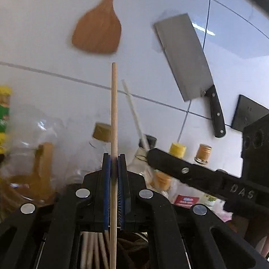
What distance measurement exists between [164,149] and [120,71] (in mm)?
193

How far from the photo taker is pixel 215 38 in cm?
34.2

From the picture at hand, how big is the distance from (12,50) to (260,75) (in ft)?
2.094

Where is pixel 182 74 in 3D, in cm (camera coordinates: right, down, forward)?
(10.5, -12.5, 34.8)

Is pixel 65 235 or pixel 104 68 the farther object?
pixel 104 68

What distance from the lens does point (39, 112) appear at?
33.0 centimetres

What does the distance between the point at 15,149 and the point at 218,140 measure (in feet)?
1.512

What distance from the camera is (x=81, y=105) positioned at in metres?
0.341

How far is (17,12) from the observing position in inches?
10.16

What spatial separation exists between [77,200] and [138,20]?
0.357m

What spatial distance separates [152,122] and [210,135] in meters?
0.156

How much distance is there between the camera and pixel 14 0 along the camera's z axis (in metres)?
0.246

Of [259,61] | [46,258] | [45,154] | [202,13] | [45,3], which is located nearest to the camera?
[46,258]

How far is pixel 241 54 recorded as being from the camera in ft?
1.188

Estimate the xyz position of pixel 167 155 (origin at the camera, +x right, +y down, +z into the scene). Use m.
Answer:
(0.032, 0.021, 0.166)

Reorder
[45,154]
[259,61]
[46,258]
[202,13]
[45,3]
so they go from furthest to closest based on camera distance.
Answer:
[259,61] > [202,13] > [45,3] > [45,154] > [46,258]

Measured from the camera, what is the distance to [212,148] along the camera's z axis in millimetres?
414

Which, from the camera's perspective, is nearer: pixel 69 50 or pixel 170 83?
pixel 69 50

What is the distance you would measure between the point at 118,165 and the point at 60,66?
0.288 meters

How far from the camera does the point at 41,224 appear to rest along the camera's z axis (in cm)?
6.4

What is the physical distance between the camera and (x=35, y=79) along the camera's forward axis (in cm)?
31.1

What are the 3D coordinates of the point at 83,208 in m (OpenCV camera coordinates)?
(-0.023, 0.036, 0.076)

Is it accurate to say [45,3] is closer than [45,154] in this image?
No
